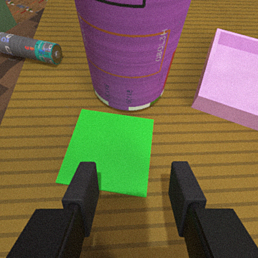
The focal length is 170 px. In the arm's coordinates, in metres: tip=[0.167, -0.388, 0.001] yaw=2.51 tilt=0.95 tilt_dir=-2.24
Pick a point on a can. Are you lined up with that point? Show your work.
Can: pixel (130, 47)
Spot straight below the gripper: (131, 185)
Offset right in the picture ≈ -0.004 m
Offset up in the picture ≈ 0.066 m
Picture right, in the arm's axes = (cos(yaw), sin(yaw)) = (cos(2.51), sin(2.51)) = (-0.807, 0.590)
Picture up, in the arm's axes = (-sin(yaw), cos(yaw)) = (-0.590, -0.807)
Move = offset right · picture right + offset up · picture up = -0.004 · (-0.807, 0.590) + 0.066 · (-0.590, -0.807) = (-0.036, -0.056) m
Target = tip + move = (0.167, -0.388) + (-0.036, -0.056) = (0.131, -0.444) m
Distance to move = √((-0.036)² + (-0.056)²) = 0.067 m
Lined up (within 0.02 m)? 0.067 ≥ 0.02, so no
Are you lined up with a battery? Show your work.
Battery: pixel (25, 47)
Spot straight below the gripper: (131, 185)
Offset right in the picture ≈ -0.110 m
Offset up in the picture ≈ 0.134 m
Picture right, in the arm's axes = (cos(yaw), sin(yaw)) = (cos(2.51), sin(2.51)) = (-0.807, 0.590)
Picture up, in the arm's axes = (-sin(yaw), cos(yaw)) = (-0.590, -0.807)
Move = offset right · picture right + offset up · picture up = -0.110 · (-0.807, 0.590) + 0.134 · (-0.590, -0.807) = (0.010, -0.173) m
Target = tip + move = (0.167, -0.388) + (0.010, -0.173) = (0.177, -0.561) m
Distance to move = √(0.010² + (-0.173)²) = 0.173 m
Lined up (within 0.02 m)? 0.173 ≥ 0.02, so no
